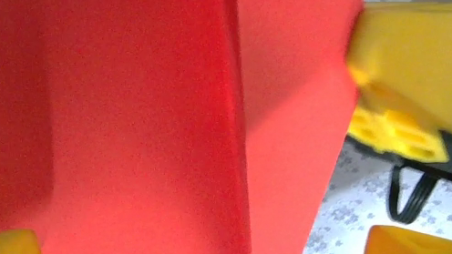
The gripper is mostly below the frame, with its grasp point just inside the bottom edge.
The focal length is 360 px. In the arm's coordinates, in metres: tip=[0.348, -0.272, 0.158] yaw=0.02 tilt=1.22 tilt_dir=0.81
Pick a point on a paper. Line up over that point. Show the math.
Paper: pixel (127, 76)
Where the gripper would land: (132, 244)
Error right in the picture ~ -0.021 m
Error up in the picture ~ 0.041 m
Picture right, in the arm's axes = (cos(yaw), sin(yaw)) = (cos(0.02), sin(0.02)) = (1.000, 0.020)
Picture up, in the arm's axes = (-sin(yaw), cos(yaw)) = (-0.020, 1.000)
Move = error right * picture right + error up * picture up = -0.021 * (1.000, 0.020) + 0.041 * (-0.020, 1.000) = (-0.022, 0.041) m
Goal = tip + move = (0.348, -0.272) + (-0.022, 0.041) = (0.326, -0.231) m
Distance to move = sqrt((-0.022)**2 + 0.041**2) = 0.047 m
Already lined up (within 0.02 m)? 0.047 >= 0.02, so no
